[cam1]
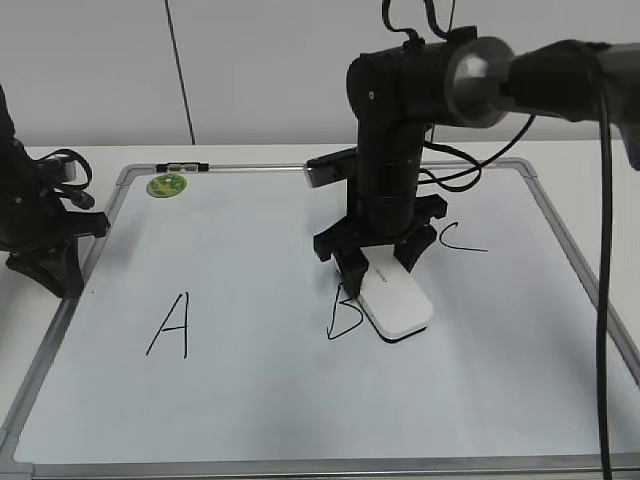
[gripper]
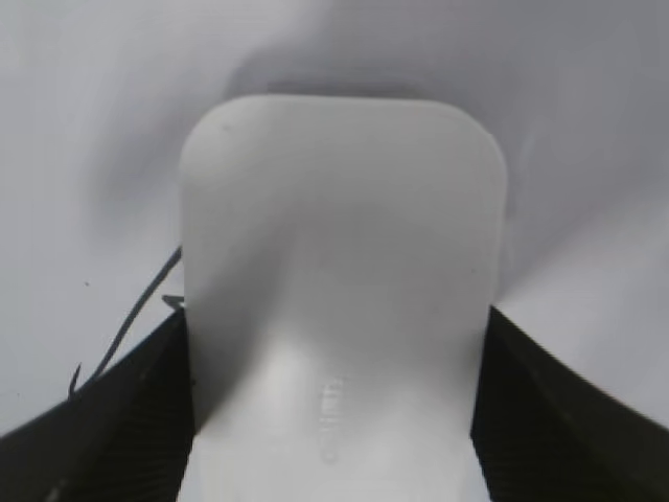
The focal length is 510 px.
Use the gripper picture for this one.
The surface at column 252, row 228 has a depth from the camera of 10 cm.
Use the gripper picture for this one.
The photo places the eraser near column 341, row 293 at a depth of 10 cm.
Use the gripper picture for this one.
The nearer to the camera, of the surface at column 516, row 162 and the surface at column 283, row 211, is the surface at column 283, row 211.
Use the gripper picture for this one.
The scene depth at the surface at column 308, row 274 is 10 cm.
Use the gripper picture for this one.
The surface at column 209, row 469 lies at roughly 11 cm from the camera.
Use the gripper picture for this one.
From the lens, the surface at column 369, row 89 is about 12 cm away.
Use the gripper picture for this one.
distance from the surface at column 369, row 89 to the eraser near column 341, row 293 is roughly 5 cm
